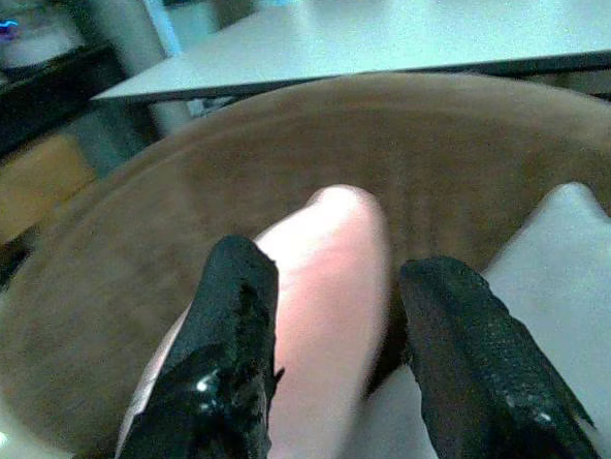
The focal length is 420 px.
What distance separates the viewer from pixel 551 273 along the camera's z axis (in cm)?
28.1

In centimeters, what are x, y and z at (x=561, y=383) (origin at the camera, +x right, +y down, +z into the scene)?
(3.8, 2.2, 6.1)

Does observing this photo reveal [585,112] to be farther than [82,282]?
No

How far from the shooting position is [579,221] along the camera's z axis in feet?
1.028

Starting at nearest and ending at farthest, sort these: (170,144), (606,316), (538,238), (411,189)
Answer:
(606,316) < (538,238) < (411,189) < (170,144)

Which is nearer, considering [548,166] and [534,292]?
[534,292]

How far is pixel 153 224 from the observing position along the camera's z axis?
56.3 cm

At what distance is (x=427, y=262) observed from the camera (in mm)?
90

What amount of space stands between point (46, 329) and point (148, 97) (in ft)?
1.536

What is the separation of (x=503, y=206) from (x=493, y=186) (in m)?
0.021

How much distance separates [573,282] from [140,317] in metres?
0.503

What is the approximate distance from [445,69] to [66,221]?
1.770 feet

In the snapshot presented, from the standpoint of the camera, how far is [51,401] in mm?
530

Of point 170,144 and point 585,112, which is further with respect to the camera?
point 170,144

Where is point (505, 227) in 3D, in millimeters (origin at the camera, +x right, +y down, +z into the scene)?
(196, -1, 412)

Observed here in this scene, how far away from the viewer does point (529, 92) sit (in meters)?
0.436

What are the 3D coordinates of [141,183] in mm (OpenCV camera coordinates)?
(-222, -62, 573)

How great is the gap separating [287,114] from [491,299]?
0.490 m

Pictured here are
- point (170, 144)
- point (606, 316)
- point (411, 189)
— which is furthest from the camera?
point (170, 144)

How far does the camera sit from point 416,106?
0.468 metres

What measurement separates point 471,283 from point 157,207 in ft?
1.772

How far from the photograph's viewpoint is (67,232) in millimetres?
553

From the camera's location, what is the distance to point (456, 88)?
1.544ft
